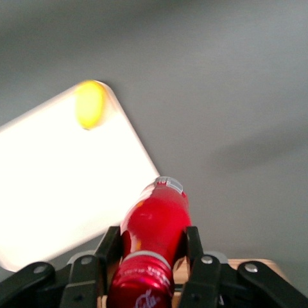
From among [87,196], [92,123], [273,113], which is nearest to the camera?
[92,123]

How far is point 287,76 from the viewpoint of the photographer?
442mm

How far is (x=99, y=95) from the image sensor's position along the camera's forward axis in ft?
1.347

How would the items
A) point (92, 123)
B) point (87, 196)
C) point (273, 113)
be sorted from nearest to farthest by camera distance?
point (92, 123), point (273, 113), point (87, 196)

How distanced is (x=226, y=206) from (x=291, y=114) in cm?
21.8

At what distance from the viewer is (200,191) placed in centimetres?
48.8

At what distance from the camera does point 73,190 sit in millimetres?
490

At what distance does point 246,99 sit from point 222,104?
0.046 meters

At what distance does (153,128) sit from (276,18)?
0.959ft

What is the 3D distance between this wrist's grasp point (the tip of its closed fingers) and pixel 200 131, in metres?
0.337

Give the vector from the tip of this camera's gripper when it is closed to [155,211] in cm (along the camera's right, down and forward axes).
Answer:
(0.4, -1.9, -0.8)

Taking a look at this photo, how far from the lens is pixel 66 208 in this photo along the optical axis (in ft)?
1.634

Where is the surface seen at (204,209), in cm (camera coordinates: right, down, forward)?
(10.2, 11.2, 49.5)

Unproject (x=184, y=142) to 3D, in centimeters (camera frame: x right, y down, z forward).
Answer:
(5.8, -2.3, 47.0)

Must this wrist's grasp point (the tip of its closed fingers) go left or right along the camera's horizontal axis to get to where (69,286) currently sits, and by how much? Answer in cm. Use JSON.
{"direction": "left", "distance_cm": 2.7}

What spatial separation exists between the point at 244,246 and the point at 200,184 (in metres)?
0.167

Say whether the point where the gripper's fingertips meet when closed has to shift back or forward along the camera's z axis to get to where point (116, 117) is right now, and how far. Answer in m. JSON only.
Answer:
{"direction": "forward", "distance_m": 0.307}

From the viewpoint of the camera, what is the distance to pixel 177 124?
1.522 feet

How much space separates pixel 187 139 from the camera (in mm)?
469

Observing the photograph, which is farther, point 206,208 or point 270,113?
point 206,208

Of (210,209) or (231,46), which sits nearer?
(231,46)

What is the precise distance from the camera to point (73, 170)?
19.00 inches

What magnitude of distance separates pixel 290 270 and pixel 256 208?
0.169 m

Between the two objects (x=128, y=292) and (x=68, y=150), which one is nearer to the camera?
(x=128, y=292)

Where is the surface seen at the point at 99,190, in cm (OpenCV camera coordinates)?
(-10.7, 7.1, 48.9)

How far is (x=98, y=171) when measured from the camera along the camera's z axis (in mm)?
482

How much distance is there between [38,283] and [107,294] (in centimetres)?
2.8
